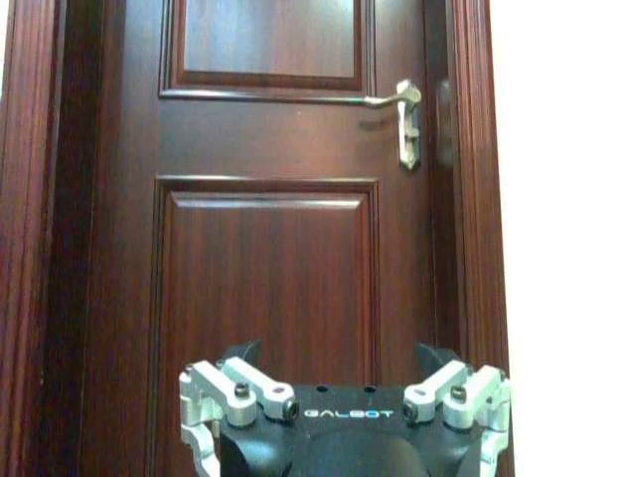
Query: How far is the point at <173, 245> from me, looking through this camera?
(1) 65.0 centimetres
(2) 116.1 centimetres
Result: 1
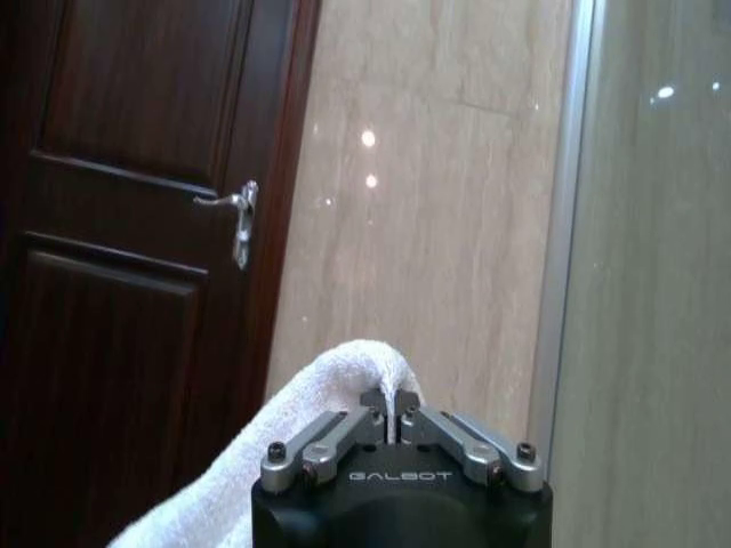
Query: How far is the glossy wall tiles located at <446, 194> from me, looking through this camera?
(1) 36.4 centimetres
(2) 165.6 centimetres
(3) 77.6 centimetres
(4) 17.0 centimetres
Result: 3
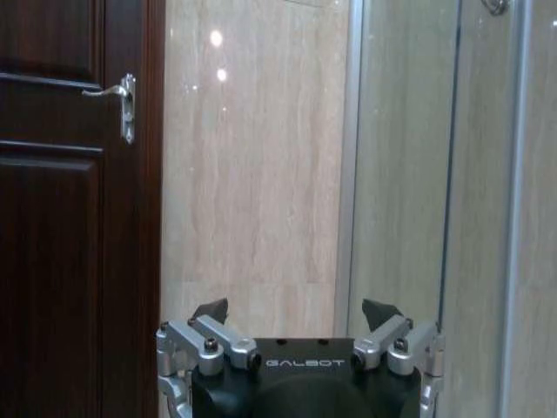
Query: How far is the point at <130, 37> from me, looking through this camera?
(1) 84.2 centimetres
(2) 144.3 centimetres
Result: 1
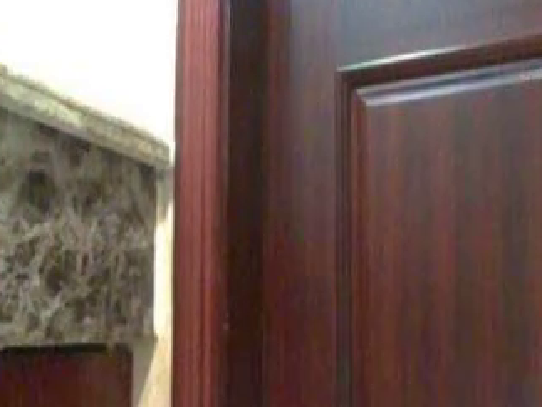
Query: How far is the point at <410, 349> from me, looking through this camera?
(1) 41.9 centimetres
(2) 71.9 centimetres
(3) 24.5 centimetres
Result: 2
